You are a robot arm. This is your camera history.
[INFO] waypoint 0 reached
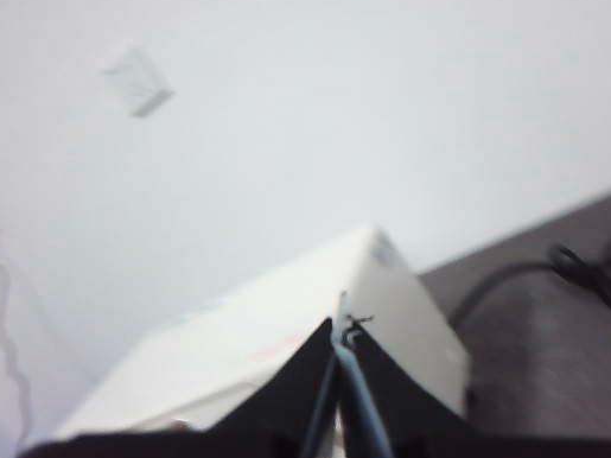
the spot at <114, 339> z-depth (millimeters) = 1189
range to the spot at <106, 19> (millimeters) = 855
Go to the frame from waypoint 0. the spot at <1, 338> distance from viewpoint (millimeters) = 1316
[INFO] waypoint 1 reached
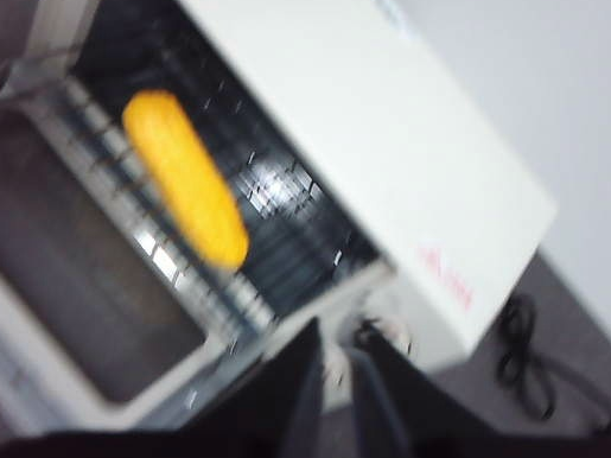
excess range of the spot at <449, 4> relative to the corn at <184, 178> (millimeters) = 338
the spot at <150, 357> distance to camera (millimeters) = 407
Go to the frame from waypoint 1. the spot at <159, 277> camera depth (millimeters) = 441
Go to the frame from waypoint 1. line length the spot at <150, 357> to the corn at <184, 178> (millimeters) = 140
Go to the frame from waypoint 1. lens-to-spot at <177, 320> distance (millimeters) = 432
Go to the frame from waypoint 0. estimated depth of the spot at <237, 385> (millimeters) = 395
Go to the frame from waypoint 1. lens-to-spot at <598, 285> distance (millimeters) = 757
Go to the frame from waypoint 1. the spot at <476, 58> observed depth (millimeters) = 715
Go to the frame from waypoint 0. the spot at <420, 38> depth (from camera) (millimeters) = 708
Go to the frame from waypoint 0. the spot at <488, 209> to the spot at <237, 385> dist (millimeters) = 525
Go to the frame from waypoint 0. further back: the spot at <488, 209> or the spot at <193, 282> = spot at <193, 282>
